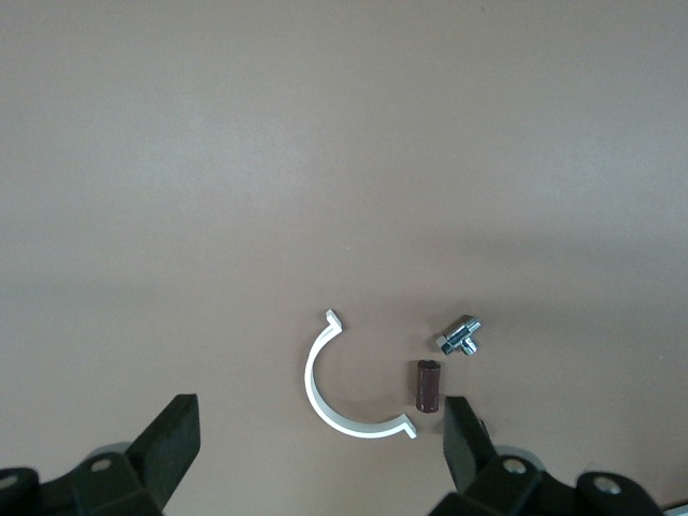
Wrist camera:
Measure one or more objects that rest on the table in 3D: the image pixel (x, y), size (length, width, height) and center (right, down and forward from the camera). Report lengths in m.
1. silver metal pipe fitting: [459, 335], [0.053, 0.044, 0.019], [0.144, 0.097, 0.529] m

